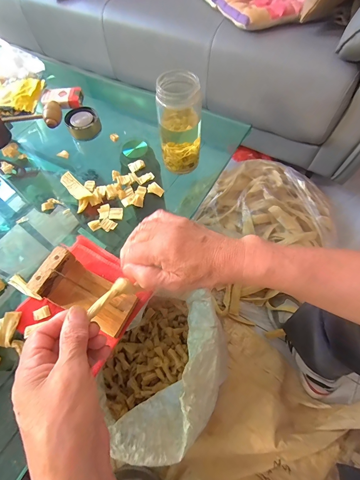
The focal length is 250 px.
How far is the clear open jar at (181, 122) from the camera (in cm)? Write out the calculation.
Opposite edges: (178, 70), (178, 174)
Physical size parallel to the image plane ≈ 17.2 cm
Size in pixels = 174 - 70 = 104 px
Distance from the camera = focal length · physical size / size in pixels = 250 · 17.2 / 104 = 41.3 cm
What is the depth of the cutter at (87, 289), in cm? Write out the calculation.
Opposite edges: (39, 266), (126, 321)
Physical size parallel to the image plane ≈ 13.3 cm
Size in pixels = √((126 - 39)² + (321 - 266)²) = 103 px
Distance from the camera = focal length · physical size / size in pixels = 250 · 13.3 / 103 = 32.3 cm
